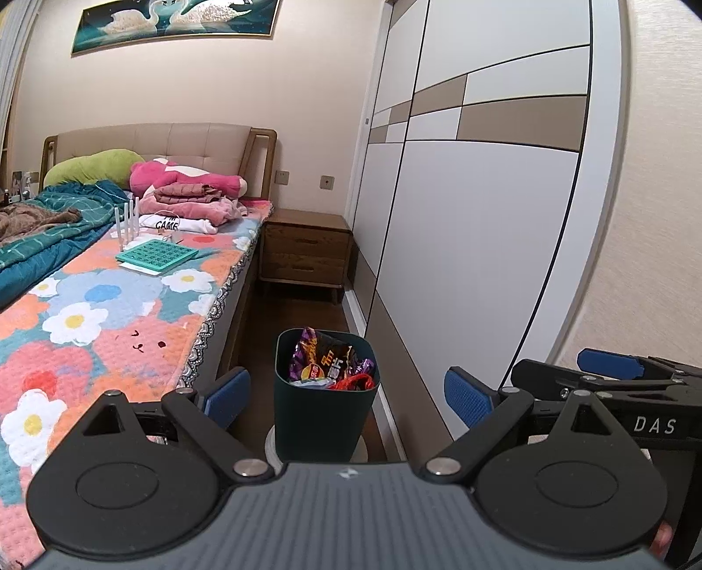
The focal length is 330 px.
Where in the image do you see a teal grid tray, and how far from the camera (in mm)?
(158, 254), 905 mm

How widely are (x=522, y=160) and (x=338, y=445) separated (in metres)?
0.702

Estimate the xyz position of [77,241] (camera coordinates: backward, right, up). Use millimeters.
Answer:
(-853, -964, 177)

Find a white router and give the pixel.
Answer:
(127, 219)

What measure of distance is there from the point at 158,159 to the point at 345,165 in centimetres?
110.5

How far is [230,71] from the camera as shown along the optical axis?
59.24 inches

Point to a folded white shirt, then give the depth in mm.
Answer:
(175,224), 1178 mm

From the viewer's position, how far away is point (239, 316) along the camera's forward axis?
43.24 inches

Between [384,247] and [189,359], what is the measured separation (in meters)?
0.876

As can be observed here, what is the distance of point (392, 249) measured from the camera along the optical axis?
1157 mm

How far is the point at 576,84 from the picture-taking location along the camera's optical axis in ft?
1.098

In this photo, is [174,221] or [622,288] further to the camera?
[174,221]

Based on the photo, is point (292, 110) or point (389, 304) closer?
point (389, 304)

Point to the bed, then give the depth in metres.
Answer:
(110,307), 0.616 metres

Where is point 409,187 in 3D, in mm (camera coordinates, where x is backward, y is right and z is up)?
(-1033, 199, 343)

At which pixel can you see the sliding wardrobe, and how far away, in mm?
[460, 219], 714 mm

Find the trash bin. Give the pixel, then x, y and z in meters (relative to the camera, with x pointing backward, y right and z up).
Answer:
(322, 394), at (-0.599, -0.051, -0.197)

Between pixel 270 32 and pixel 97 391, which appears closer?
pixel 97 391

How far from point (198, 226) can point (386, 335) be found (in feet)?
2.752

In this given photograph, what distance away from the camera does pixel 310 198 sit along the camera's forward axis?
193.3 cm

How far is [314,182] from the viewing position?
6.217ft

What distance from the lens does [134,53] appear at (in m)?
1.284

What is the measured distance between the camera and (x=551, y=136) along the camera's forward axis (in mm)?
416
